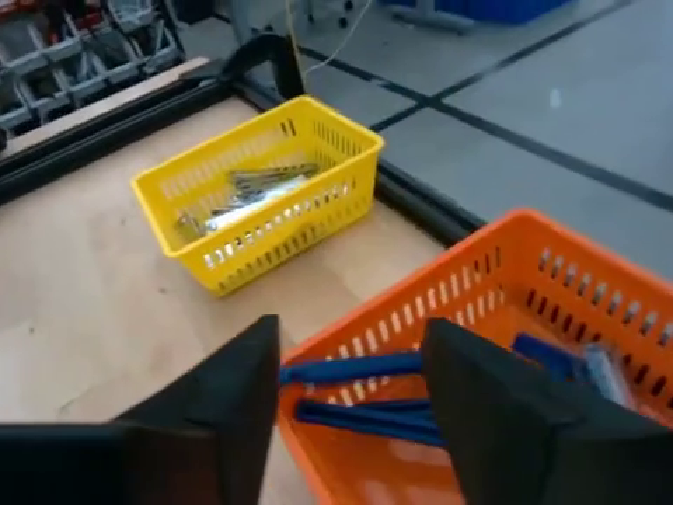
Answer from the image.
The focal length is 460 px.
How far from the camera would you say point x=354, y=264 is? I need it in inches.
Around 11.7 inches.
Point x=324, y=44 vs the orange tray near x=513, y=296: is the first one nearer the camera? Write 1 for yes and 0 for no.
0
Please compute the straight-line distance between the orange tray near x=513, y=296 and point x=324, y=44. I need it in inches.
Around 118.9 inches.
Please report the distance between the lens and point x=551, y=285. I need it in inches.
Around 8.7 inches.
